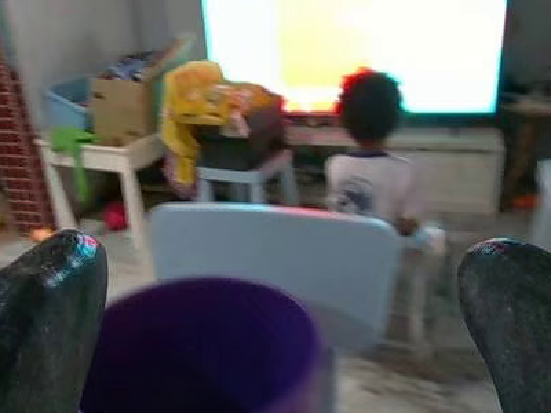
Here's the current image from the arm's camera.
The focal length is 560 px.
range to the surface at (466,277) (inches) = 4.2
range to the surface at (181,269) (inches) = 32.6
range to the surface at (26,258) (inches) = 3.4
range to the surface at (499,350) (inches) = 3.6
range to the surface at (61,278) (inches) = 3.0
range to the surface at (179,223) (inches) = 32.0
